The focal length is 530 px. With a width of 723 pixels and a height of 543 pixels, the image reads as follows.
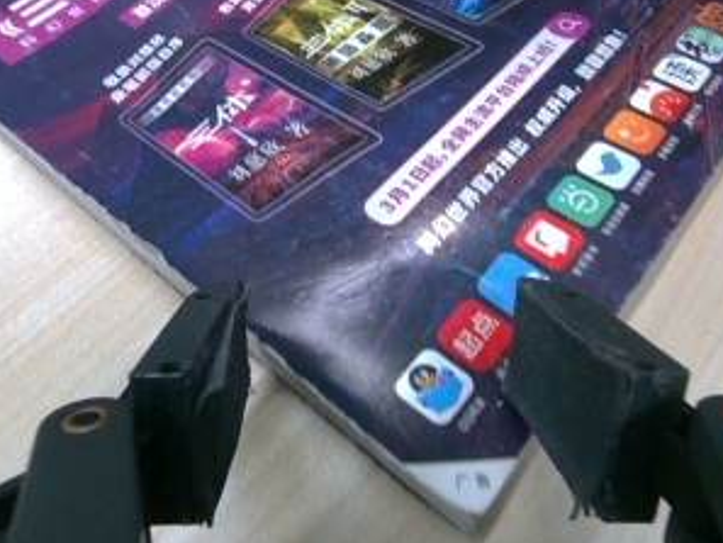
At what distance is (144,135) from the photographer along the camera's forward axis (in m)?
0.146

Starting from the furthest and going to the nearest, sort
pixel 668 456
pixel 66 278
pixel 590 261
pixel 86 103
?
1. pixel 86 103
2. pixel 66 278
3. pixel 590 261
4. pixel 668 456

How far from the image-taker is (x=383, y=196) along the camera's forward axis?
0.440 ft

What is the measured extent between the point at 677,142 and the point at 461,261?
78 millimetres

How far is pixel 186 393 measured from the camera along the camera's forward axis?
66 mm

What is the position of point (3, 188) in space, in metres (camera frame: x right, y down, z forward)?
(-0.102, -0.024, 0.145)

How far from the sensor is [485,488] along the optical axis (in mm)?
101

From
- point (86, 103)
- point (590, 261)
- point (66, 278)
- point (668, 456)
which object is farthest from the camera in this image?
point (86, 103)

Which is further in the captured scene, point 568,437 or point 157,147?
point 157,147

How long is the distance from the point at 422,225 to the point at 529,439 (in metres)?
0.052

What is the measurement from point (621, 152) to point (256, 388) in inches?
4.33

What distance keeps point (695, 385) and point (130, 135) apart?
15.3 cm

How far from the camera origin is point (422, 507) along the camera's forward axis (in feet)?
0.341

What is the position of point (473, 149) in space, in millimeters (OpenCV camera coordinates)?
(29, -32, 141)

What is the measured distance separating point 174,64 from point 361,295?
0.342 feet

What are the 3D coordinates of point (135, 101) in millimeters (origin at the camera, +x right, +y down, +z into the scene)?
(-66, -50, 152)

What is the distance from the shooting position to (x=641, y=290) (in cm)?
12.3

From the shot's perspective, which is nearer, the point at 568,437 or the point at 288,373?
the point at 568,437

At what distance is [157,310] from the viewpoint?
12.6cm

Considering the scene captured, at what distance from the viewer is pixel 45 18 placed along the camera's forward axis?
16.8cm

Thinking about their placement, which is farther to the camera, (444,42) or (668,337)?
(444,42)

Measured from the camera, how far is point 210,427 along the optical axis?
2.85 inches

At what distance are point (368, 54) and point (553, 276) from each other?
0.091m
